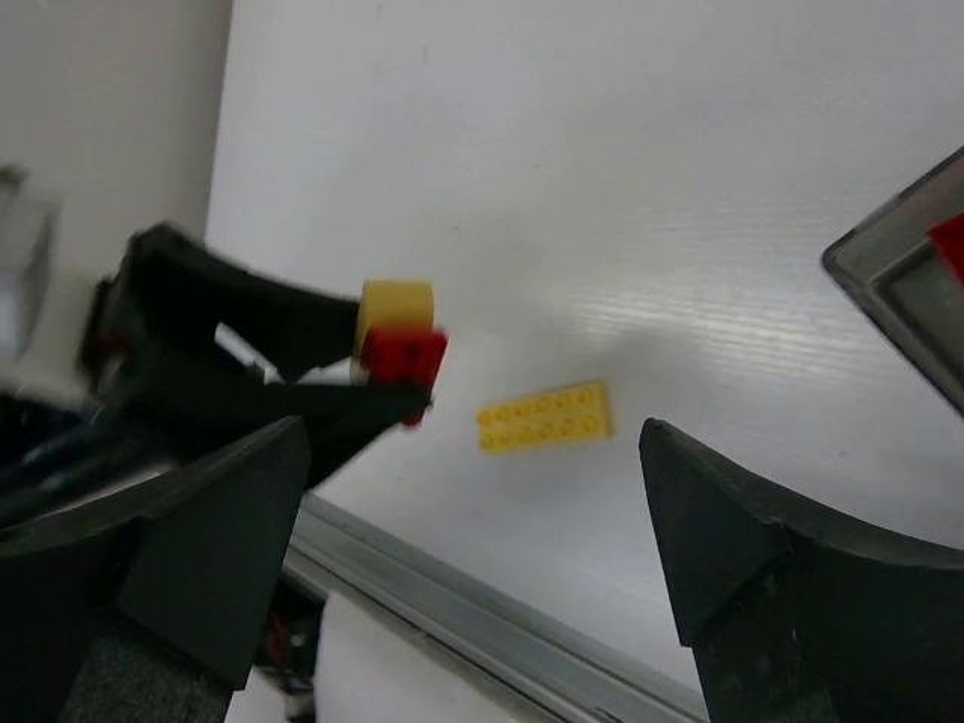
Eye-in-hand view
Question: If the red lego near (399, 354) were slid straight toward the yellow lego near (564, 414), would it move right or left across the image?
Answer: Right

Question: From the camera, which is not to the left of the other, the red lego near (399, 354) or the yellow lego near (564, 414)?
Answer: The yellow lego

